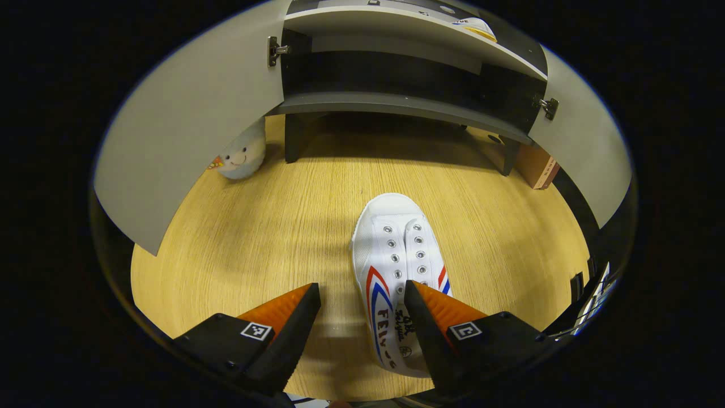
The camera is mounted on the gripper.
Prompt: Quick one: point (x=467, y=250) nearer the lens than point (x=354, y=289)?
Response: Nope.

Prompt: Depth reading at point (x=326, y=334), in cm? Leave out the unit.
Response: 13.6

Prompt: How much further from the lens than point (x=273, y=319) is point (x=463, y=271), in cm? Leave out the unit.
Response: 10.2

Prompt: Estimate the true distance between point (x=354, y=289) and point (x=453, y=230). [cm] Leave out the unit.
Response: 15.3

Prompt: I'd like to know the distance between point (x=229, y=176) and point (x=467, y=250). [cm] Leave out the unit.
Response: 38.1

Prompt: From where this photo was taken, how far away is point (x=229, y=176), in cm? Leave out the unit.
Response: 24.1

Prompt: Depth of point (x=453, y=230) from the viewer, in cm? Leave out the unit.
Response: 22.0

